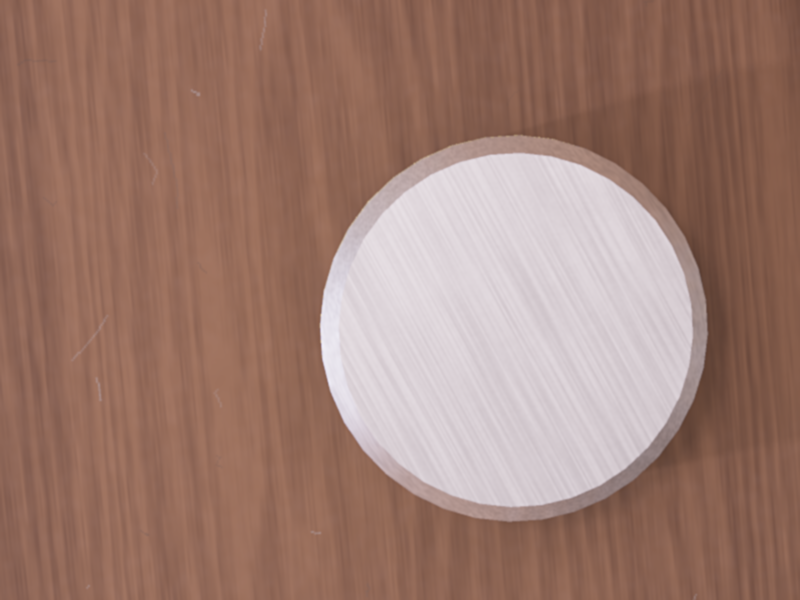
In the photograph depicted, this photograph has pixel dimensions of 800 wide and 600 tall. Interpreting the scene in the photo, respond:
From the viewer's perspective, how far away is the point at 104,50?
36.3 centimetres

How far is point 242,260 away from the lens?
1.198 ft

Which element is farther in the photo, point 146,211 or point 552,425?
point 146,211

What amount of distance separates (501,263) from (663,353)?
1.59 inches

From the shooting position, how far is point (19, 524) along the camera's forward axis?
1.208ft

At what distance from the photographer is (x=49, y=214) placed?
1.196 ft

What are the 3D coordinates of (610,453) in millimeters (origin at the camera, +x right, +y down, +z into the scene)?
(46, 33, 333)

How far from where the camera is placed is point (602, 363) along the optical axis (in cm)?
33.2

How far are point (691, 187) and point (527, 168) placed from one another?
55 millimetres

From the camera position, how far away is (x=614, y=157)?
364 millimetres

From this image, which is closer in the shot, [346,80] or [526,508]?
[526,508]

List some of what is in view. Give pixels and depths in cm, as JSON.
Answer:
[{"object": "can", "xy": [514, 328], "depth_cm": 33.1}]

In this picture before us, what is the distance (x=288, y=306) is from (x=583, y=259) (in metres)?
0.076

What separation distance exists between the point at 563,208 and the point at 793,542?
0.349 feet

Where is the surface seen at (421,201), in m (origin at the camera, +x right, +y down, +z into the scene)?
(0.005, -0.021, 0.330)

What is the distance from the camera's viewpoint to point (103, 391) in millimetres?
367

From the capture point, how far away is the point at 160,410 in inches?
14.45

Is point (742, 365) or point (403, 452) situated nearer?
point (403, 452)
